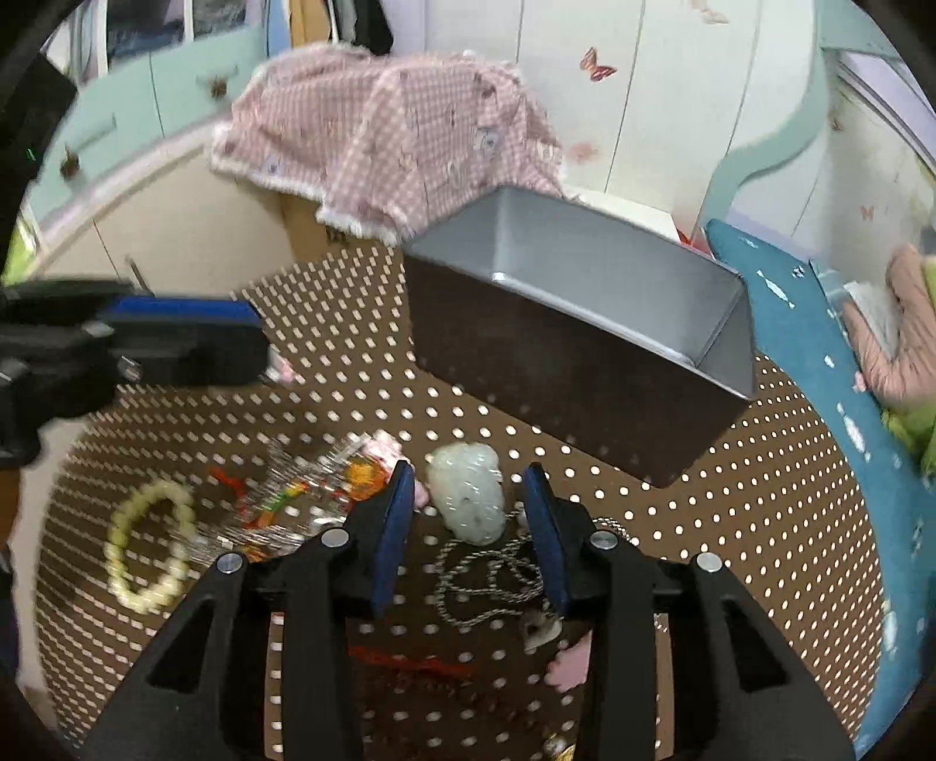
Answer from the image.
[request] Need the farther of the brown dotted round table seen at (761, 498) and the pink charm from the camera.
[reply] brown dotted round table
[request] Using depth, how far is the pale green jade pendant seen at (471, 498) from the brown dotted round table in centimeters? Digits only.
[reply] 15.5
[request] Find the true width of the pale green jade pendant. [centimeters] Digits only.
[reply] 2.5
